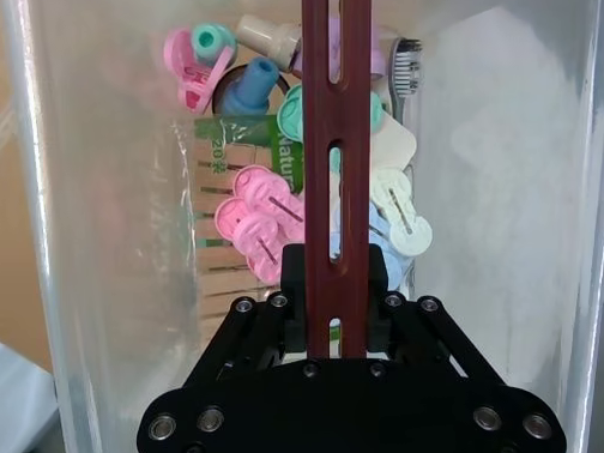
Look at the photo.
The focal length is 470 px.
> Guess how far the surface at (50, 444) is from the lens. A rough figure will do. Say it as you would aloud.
one hundred centimetres
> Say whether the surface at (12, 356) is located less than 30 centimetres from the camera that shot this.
no
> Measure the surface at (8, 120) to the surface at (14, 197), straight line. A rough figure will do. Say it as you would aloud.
seven centimetres
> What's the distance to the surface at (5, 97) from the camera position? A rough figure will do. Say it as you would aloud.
forty centimetres
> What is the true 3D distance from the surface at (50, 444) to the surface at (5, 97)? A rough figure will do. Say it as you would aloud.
eighty-eight centimetres
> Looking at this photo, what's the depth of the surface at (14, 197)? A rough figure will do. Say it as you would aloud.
forty-three centimetres
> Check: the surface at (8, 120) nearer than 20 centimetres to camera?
no
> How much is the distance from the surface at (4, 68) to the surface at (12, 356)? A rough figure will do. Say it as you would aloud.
forty-three centimetres
